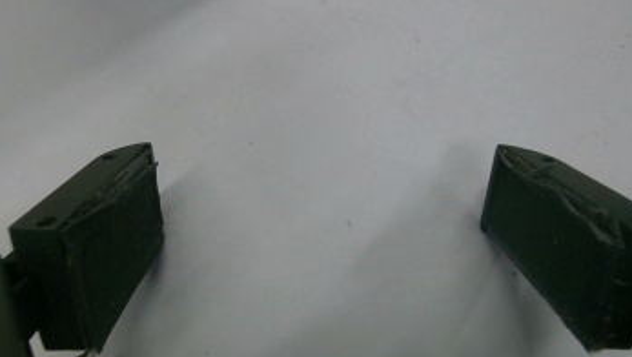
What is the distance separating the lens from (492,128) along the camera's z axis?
0.387 ft

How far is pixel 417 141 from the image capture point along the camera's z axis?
0.115 m

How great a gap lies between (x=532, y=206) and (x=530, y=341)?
0.126 ft

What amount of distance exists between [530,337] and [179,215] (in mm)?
90

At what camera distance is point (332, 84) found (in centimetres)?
12.1

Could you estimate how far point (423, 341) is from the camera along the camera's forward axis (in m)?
0.093

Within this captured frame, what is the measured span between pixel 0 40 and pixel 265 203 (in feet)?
0.337

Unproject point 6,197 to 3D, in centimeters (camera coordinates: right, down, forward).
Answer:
(-8.2, 0.5, 10.0)

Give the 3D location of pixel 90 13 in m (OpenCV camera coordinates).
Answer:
(-0.076, -0.055, 0.127)

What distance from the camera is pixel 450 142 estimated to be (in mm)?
115

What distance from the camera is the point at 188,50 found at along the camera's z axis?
123mm

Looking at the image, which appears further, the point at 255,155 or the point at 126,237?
the point at 255,155

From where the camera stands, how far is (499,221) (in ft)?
0.290

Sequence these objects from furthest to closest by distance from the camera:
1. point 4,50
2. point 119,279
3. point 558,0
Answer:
point 558,0
point 4,50
point 119,279

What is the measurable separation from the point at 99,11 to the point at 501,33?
0.135 meters

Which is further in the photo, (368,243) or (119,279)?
(368,243)

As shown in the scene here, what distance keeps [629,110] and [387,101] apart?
0.242ft

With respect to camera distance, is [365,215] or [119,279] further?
[365,215]

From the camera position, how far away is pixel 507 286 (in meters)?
0.100

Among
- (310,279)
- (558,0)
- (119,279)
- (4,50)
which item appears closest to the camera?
(119,279)

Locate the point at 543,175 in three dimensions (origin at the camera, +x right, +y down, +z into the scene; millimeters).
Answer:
(43, -1, 76)

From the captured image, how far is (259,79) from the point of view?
120mm

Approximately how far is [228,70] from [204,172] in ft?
0.115
